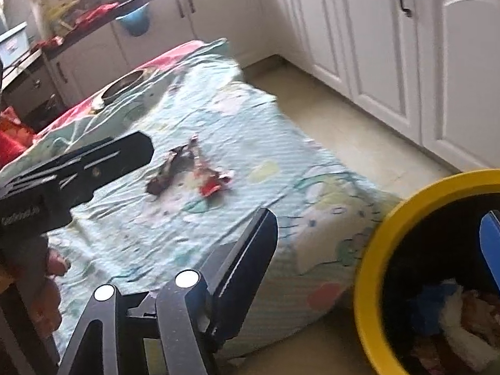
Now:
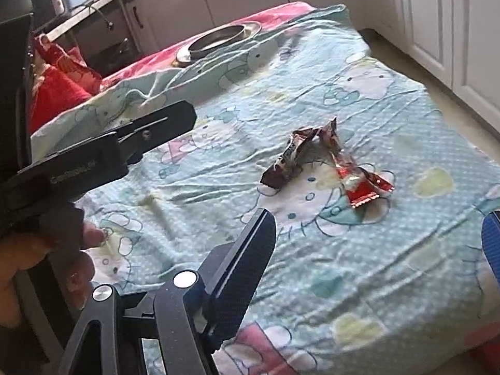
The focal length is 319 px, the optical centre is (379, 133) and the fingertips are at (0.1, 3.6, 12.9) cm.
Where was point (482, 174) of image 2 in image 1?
[304, 160]
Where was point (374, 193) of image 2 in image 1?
[218, 186]
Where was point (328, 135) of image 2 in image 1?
[194, 150]
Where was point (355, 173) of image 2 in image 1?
[204, 173]
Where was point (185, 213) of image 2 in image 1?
[99, 225]
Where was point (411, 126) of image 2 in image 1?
[255, 131]
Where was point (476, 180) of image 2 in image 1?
[297, 165]
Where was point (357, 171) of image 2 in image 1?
[206, 171]
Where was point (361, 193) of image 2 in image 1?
[209, 188]
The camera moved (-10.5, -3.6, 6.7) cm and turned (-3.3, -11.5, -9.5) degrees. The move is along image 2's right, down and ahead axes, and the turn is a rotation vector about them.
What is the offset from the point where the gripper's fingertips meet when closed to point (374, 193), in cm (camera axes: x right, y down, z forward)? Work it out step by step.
Match in image 1: (218, 186)
Lens distortion: too large to triangulate
Estimated depth ≈ 26.0 cm
Right of the camera = (x - centre x) · depth / focal length = (374 - 379) · 26.0 / 319 = -0.4 cm
Down from the camera = (y - centre y) · depth / focal length = (193 - 133) · 26.0 / 319 = 4.9 cm
From the fingertips = (right, down, depth) - fingertips = (-0.4, 4.9, 26.0) - (0.1, 3.6, 12.9) = (-0.5, 1.3, 13.1) cm
Between the fingers? no
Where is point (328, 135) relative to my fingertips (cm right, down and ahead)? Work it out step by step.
Match in image 1: (194, 150)
Lens distortion: too large to triangulate
Estimated depth ≈ 30.3 cm
Right of the camera = (x - centre x) · depth / focal length = (328 - 379) · 30.3 / 319 = -4.8 cm
Down from the camera = (y - centre y) · depth / focal length = (135 - 133) · 30.3 / 319 = 0.2 cm
From the fingertips = (right, down, depth) - fingertips = (-4.8, 0.2, 30.3) - (0.1, 3.6, 12.9) = (-4.9, -3.4, 17.4) cm
Between the fingers? no
